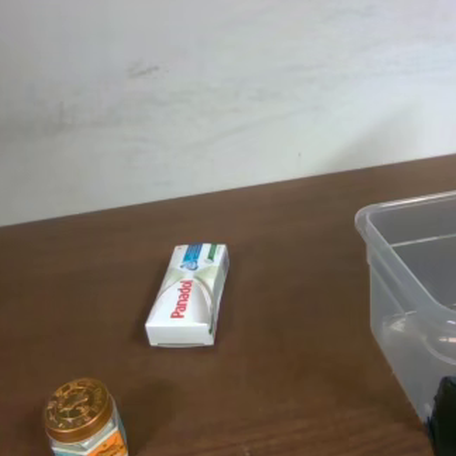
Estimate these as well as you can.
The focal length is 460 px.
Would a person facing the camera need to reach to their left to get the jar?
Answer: no
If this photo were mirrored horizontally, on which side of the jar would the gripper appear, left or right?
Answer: left
